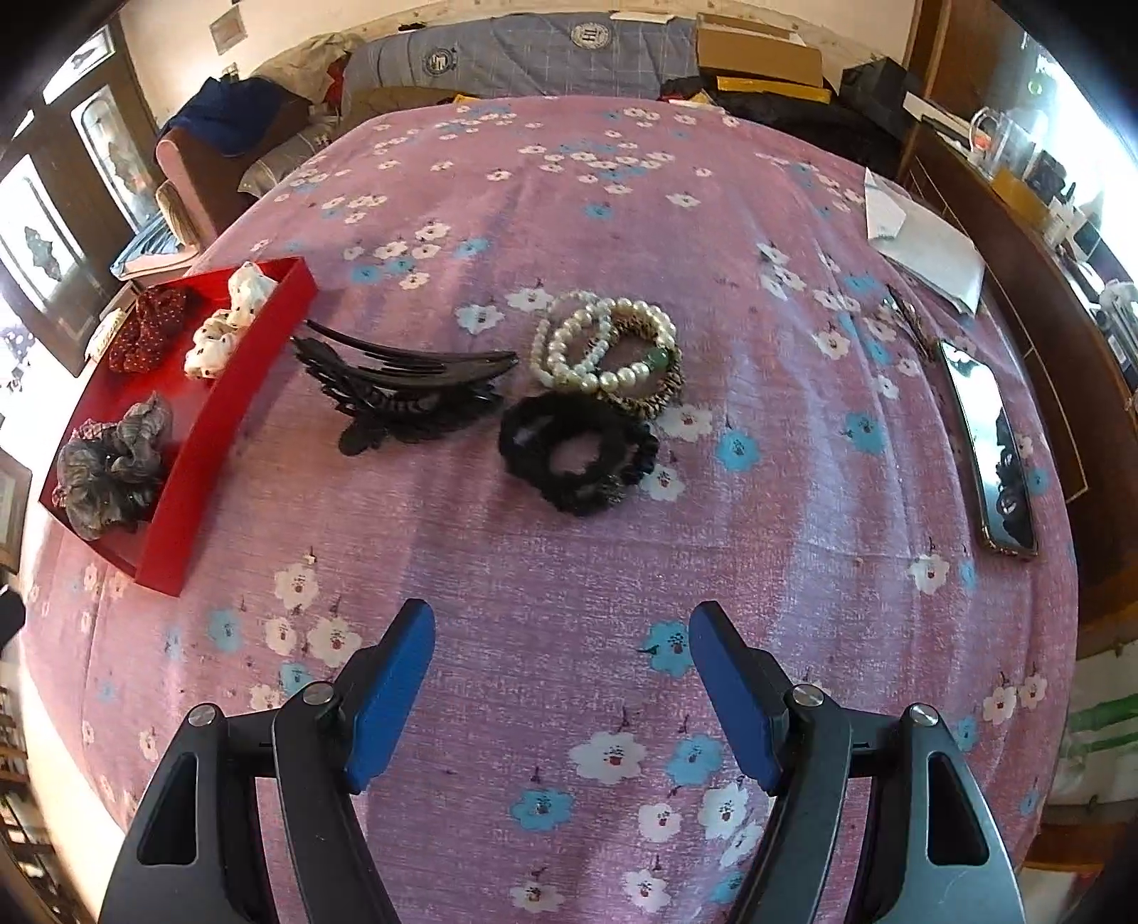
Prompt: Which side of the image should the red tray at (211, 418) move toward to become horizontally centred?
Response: right

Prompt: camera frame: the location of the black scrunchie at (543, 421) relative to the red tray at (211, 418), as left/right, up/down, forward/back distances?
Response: 191 mm right / 10 mm down / 10 mm forward

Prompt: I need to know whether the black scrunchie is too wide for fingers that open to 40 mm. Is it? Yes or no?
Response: yes

